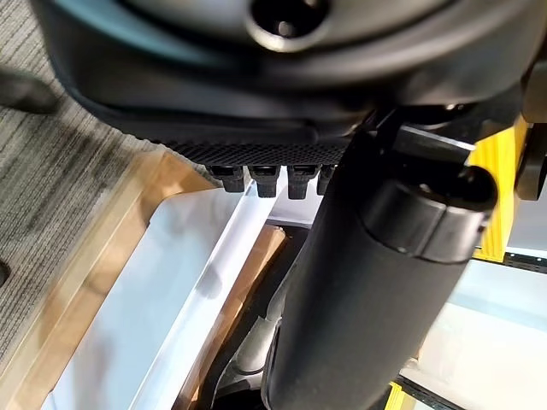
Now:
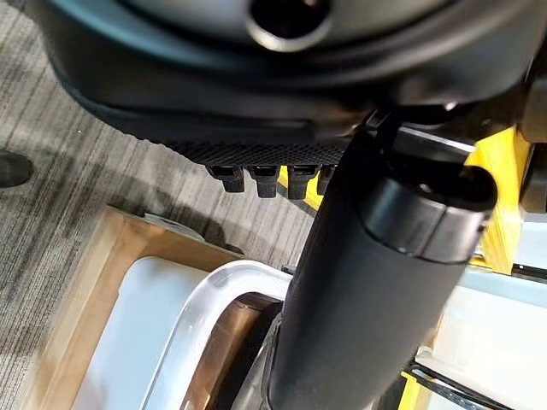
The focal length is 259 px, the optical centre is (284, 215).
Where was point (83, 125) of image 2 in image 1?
hidden
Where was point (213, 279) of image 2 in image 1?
hidden
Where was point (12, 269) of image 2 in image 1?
[38, 197]
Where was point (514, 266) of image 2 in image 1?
[506, 253]
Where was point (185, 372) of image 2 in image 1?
[240, 246]
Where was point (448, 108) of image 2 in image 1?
on the gripper
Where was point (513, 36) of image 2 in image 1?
on the gripper
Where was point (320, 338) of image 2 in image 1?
on the gripper
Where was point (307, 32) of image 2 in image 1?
on the gripper
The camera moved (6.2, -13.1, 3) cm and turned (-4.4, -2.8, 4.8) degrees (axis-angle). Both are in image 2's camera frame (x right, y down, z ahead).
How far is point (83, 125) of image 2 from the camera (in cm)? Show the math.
Same point in image 1: hidden, so can't triangulate
Depth by eye ≈ 50.3 cm
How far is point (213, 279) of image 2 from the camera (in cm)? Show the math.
Same point in image 1: hidden, so can't triangulate
Depth by eye ≈ 26.3 cm
